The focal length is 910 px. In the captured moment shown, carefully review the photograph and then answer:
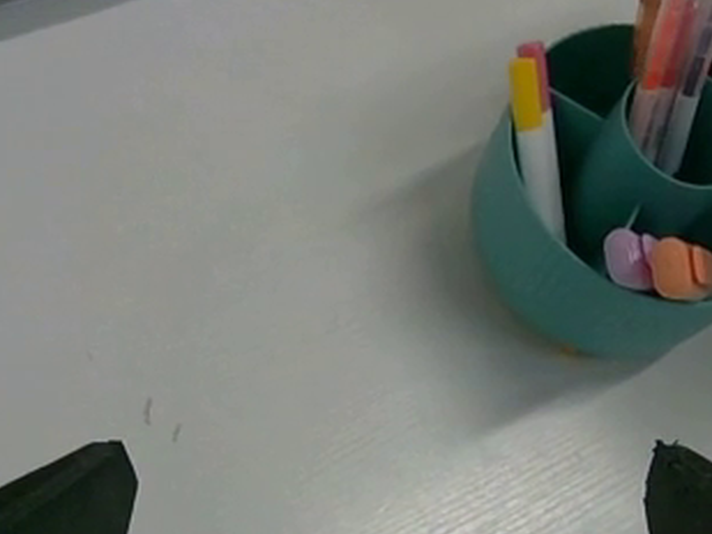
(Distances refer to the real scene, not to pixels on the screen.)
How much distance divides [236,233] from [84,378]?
10.4 cm

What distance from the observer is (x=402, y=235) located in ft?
1.572

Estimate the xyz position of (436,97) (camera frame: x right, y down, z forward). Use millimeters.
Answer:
(47, -95, 522)

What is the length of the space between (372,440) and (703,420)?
0.584 ft

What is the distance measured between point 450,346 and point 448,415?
3.7 cm

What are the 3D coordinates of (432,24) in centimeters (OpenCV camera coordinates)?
(4.6, -14.2, 54.5)

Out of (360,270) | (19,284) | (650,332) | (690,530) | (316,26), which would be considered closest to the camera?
(690,530)

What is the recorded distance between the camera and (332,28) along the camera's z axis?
20.93 inches

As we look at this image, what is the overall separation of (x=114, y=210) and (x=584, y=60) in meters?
0.245

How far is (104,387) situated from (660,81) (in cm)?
28.3

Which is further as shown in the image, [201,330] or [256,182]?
[256,182]

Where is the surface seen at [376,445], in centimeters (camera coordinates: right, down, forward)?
(1.0, 8.6, 42.7)

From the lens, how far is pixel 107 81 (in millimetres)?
493

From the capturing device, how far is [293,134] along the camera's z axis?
49.7 cm

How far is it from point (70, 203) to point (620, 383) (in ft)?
0.962

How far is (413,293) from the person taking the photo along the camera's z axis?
46.6 cm

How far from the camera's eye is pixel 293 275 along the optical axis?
0.460 metres

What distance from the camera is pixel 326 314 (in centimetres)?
45.3

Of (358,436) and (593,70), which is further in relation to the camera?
(593,70)

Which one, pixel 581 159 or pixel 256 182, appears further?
pixel 256 182

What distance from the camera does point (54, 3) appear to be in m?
0.525

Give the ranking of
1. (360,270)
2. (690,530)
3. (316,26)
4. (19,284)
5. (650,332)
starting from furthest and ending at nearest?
(316,26)
(360,270)
(19,284)
(650,332)
(690,530)

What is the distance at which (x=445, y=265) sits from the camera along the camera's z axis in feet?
1.561
